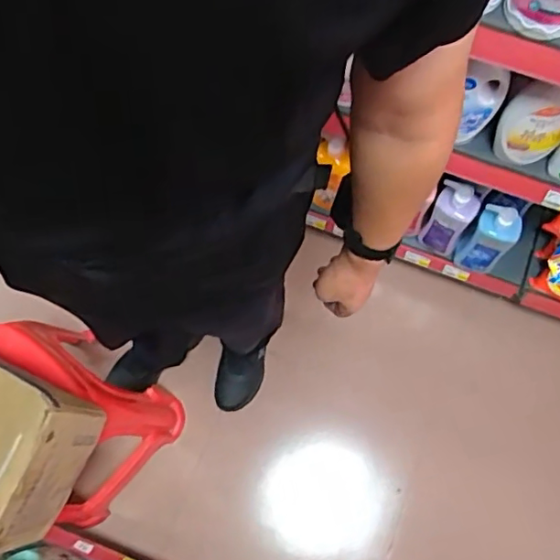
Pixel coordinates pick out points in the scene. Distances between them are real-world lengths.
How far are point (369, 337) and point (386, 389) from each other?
0.165m

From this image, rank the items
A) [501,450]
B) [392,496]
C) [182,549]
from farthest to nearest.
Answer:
[501,450]
[392,496]
[182,549]

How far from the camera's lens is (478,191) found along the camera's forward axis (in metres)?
1.176

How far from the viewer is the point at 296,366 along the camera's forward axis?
5.167ft

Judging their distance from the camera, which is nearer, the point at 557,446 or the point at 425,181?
the point at 425,181

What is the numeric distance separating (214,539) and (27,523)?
59.5cm

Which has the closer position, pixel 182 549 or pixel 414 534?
pixel 182 549

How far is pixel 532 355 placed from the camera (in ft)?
5.392

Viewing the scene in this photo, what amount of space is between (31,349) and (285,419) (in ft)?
2.361

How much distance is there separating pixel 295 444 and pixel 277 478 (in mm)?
100

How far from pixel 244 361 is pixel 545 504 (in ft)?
3.039

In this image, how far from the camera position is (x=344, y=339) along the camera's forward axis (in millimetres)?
1668

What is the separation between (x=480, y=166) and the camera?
3.430ft

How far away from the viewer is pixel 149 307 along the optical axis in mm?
497

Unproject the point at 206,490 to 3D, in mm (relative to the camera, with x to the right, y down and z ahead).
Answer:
(-180, 519, 1385)

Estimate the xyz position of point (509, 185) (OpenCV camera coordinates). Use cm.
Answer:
(42.7, -17.5, 103.6)

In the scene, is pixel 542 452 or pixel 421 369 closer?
pixel 542 452

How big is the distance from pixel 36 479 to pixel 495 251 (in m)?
0.959

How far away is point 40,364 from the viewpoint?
3.309 feet

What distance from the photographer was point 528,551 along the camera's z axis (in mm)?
1456

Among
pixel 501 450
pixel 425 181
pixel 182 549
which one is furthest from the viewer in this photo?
pixel 501 450

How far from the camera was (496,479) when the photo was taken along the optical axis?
1.591 m

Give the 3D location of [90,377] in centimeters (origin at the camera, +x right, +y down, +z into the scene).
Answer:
(-35.4, 18.4, 106.7)
